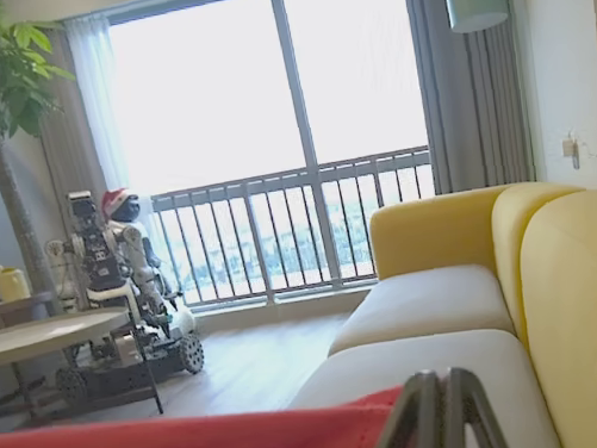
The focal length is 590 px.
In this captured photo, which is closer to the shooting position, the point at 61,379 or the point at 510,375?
the point at 510,375

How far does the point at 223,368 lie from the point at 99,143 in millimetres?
1649

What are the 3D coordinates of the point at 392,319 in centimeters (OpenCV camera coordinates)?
(28.7, 29.4, 180.0)

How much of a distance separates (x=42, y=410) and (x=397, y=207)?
6.089 feet

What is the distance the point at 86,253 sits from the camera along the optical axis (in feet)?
9.619

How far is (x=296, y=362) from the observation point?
2.827 m

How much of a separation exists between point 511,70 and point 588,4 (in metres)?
1.659

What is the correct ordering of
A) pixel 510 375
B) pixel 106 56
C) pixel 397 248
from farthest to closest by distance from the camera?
pixel 106 56 > pixel 397 248 > pixel 510 375

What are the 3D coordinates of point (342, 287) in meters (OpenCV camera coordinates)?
(0.277, 0.397, 3.715)

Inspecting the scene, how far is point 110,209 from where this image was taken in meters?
3.391

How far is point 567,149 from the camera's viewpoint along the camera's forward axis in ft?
6.326

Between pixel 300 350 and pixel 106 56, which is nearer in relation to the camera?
pixel 300 350

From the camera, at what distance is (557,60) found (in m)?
2.050

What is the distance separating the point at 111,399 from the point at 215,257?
1223mm

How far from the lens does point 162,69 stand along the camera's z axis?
12.781ft

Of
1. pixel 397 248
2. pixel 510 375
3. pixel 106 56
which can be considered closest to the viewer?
pixel 510 375

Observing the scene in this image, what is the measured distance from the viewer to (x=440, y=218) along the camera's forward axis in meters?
2.540

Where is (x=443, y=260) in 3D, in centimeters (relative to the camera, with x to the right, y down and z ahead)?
(63.1, 15.6, 253.8)

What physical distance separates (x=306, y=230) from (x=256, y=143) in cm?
59.8

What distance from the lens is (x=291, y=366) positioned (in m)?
2.768

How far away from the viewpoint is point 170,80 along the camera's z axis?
3.890 metres

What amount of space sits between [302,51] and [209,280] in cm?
150.7
